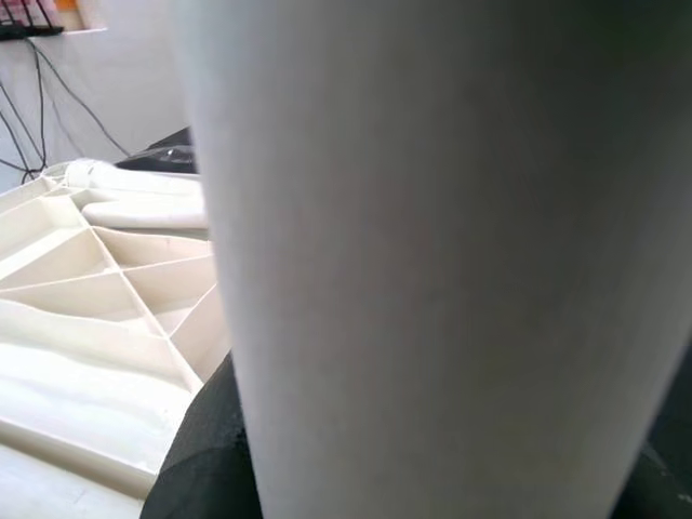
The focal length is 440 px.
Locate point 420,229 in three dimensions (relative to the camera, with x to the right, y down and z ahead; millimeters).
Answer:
(7, -2, 45)

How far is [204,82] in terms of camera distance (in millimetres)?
47

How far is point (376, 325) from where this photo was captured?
0.158ft

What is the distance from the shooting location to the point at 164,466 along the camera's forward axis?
6.1 cm

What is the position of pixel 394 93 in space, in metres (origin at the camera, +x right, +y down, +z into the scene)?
(0.004, -0.015, 0.041)

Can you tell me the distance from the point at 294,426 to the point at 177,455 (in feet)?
0.062

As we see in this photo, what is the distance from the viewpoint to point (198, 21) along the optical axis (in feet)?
0.142

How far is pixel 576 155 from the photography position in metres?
0.041

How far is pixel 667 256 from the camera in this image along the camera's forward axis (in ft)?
0.153

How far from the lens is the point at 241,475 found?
0.202ft

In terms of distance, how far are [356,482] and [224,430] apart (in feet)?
0.067

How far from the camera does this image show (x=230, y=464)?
6.1 cm

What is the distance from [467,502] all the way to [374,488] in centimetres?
1.2

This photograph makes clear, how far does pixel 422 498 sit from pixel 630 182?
1.77 inches

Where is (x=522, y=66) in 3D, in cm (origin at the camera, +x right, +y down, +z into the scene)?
(1.6, -1.7, 3.9)

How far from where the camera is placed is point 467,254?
0.146ft
